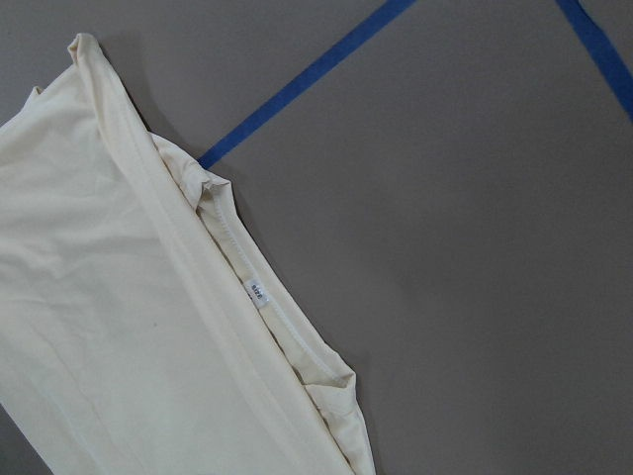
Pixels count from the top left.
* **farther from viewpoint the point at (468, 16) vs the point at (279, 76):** The point at (279, 76)
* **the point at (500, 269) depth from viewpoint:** 25.1 cm
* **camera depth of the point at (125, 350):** 37.2 cm
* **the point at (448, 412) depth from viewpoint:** 27.6 cm
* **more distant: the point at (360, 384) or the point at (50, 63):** The point at (50, 63)
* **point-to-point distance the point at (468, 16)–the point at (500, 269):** 13.5 cm
